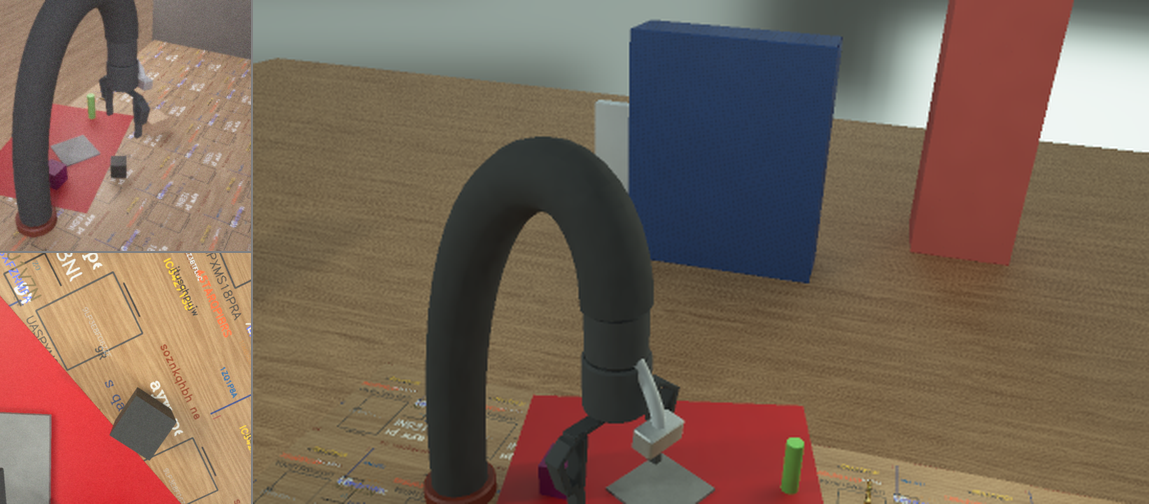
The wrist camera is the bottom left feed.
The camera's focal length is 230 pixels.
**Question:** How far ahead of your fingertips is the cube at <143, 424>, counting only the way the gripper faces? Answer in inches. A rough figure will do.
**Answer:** 4 inches in the pointing direction.

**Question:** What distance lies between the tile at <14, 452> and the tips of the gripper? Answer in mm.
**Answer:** The gap is 193 millimeters.

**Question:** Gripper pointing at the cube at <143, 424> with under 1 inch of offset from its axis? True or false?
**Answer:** True

